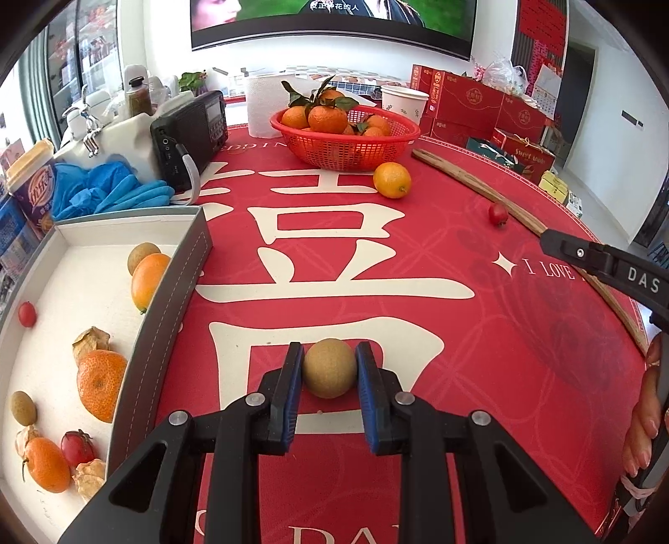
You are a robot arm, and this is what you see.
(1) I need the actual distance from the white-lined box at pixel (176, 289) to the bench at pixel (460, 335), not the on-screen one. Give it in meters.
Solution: It's about 0.166 m.
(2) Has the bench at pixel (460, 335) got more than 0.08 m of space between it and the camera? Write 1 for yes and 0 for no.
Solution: 1
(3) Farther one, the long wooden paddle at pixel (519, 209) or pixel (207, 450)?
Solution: Probably the long wooden paddle at pixel (519, 209).
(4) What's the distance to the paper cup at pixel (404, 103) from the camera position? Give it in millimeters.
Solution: Somewhere near 272 mm.
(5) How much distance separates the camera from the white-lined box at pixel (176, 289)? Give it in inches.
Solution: It's roughly 5.0 in from the lens.
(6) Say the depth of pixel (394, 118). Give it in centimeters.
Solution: It's roughly 27.6 cm from the lens.
